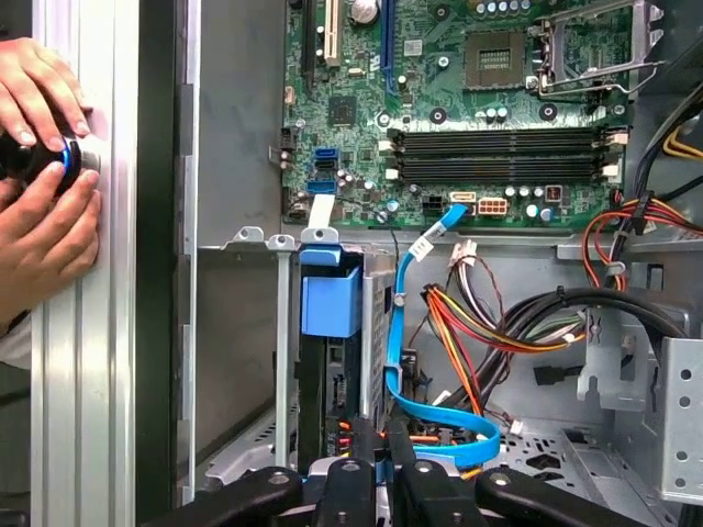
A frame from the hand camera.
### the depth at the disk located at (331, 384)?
0.195 metres

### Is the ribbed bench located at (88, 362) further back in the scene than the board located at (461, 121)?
Yes

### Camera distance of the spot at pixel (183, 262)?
0.195 metres

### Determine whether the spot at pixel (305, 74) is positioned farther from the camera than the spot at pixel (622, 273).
Yes

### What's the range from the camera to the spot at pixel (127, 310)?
0.400 metres

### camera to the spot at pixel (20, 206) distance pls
0.353 metres

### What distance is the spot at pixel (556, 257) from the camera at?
0.308 metres

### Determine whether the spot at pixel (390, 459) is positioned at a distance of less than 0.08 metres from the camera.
No

